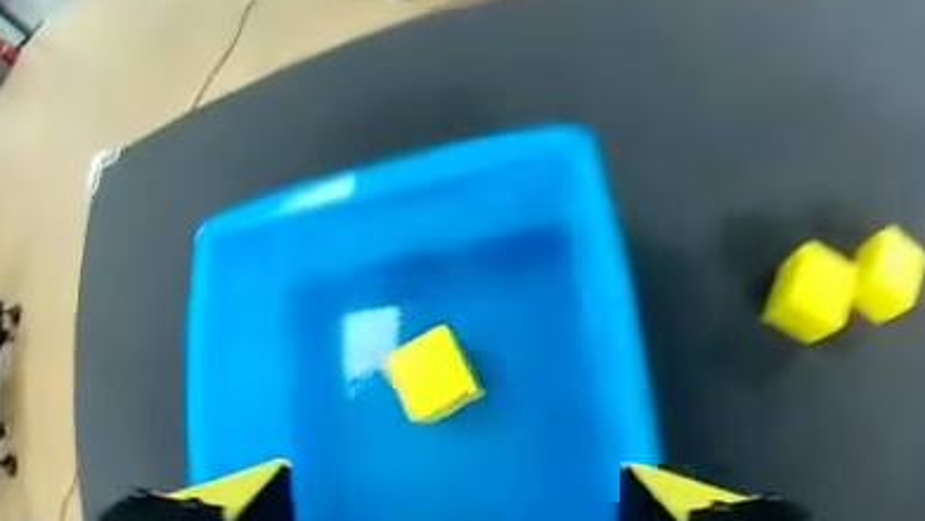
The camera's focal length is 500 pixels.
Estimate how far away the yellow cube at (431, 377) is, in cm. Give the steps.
Real size ≈ 3.6 cm
Endpoints: (412, 338), (449, 413)
Apparent size = sqrt((449 - 412)^2 + (413 - 338)^2) = 84 px
Depth = focal length * real size / apparent size = 500 * 3.6 / 84 = 21.4 cm
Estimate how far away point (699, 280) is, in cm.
21.8
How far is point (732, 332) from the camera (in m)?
0.208
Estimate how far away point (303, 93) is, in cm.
30.8
